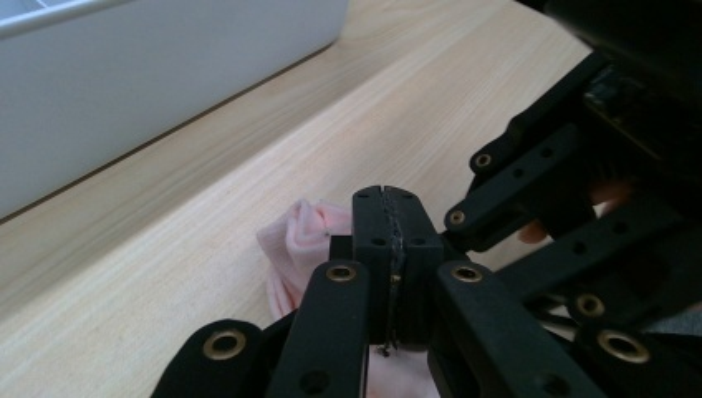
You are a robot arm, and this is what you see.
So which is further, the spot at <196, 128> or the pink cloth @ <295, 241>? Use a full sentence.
As for the spot at <196, 128> and the pink cloth @ <295, 241>, the farther away is the spot at <196, 128>.
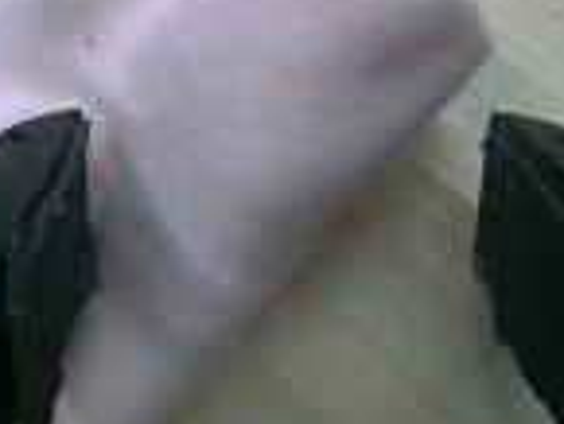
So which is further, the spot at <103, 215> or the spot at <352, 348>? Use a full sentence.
As for the spot at <103, 215> and the spot at <352, 348>, the farther away is the spot at <352, 348>.
